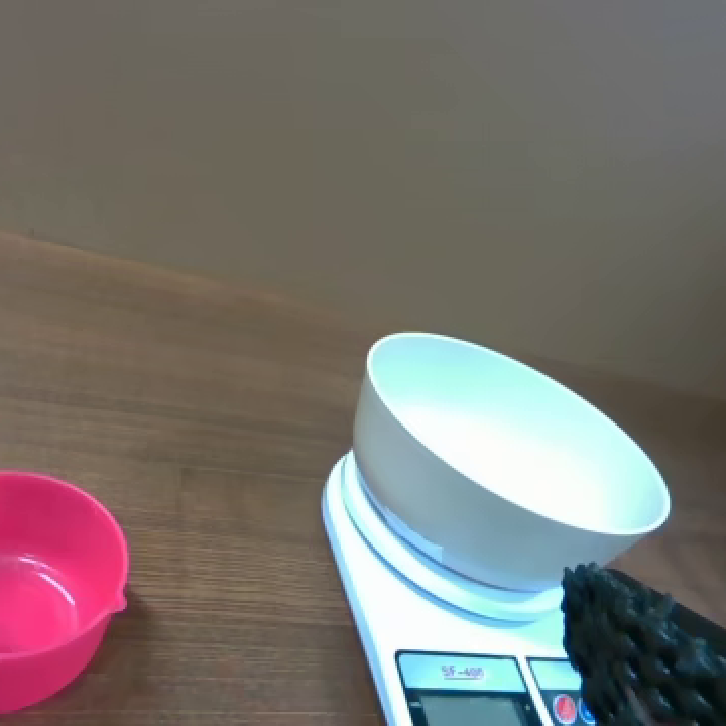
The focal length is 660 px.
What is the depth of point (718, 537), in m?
0.536
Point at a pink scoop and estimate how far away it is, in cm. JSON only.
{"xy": [27, 533], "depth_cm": 28.3}
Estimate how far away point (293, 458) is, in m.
0.428
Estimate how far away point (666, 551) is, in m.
0.490
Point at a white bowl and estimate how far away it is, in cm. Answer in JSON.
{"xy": [533, 482], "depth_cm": 41.0}
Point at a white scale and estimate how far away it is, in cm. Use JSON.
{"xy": [462, 638], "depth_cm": 31.2}
